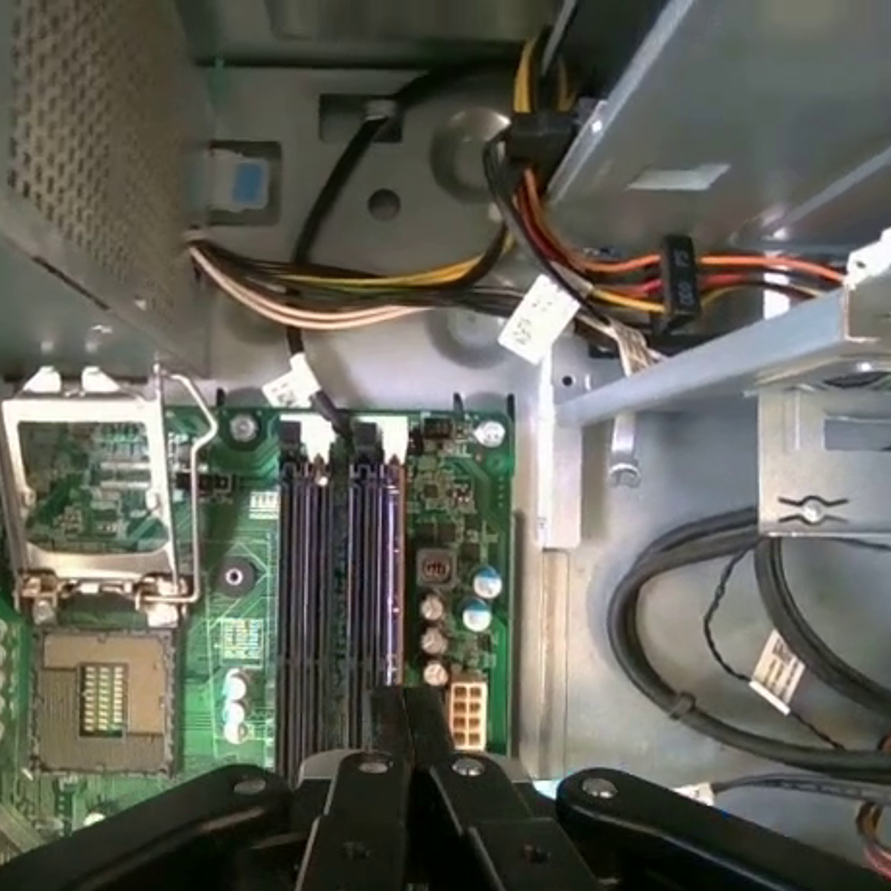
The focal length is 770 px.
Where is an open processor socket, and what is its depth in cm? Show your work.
Pixel: (97, 678)
Edges: (32, 699), (174, 704)
Span in pixels = √((174 - 32)² + (704 - 699)²) = 142 px
Real span ≈ 4.1 cm
Distance = focal length × real span / span in pixels = 770 × 4.1 / 142 = 22.2 cm
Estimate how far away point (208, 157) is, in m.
0.230
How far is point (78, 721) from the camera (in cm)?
22.2
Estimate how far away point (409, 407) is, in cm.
23.4
